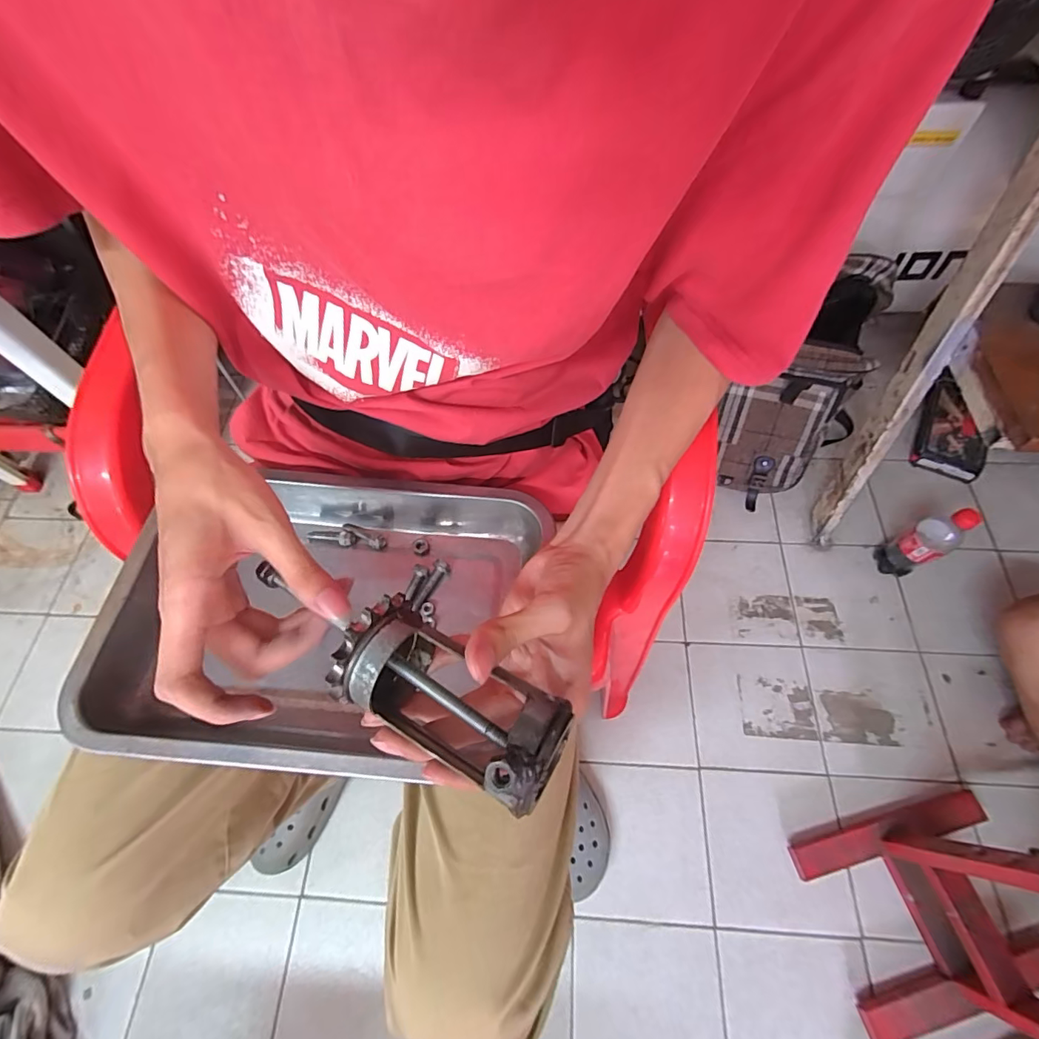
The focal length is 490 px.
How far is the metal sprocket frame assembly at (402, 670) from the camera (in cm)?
22.3
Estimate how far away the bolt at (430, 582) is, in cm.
38.8
